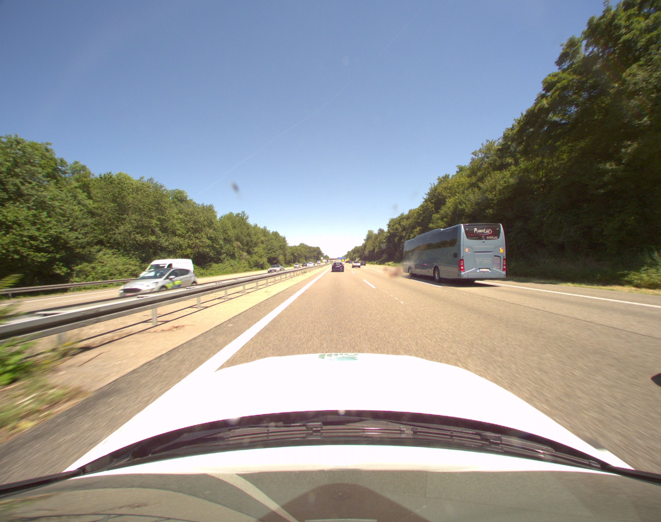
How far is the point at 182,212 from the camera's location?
5256cm

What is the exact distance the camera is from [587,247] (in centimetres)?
1720

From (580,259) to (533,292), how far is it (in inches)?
455

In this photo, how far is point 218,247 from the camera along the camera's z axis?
192ft

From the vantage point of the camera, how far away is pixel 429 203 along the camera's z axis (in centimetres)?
4462

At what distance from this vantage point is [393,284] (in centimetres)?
1530

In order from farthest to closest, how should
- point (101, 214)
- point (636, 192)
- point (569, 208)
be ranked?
point (101, 214)
point (569, 208)
point (636, 192)

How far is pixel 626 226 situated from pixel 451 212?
22811mm

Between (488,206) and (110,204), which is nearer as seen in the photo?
(488,206)

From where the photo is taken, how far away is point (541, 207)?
68.9 feet

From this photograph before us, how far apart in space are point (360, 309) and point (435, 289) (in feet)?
20.3

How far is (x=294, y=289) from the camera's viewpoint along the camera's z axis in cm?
1332

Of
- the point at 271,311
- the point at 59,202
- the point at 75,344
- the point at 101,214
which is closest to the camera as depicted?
the point at 75,344

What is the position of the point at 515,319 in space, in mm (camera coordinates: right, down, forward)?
(4373, 1441, 5992)

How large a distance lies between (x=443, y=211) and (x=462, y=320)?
1445 inches

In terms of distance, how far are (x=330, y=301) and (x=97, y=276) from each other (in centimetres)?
3280

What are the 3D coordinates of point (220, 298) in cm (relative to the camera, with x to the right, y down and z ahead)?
(-475, 160, 1023)

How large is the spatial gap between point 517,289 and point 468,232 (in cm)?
342

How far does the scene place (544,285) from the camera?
43.7 ft

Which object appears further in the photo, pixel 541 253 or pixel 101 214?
pixel 101 214

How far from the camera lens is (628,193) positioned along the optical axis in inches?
563

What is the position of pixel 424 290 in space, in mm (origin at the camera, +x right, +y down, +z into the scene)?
(4275, 1474, 11851)
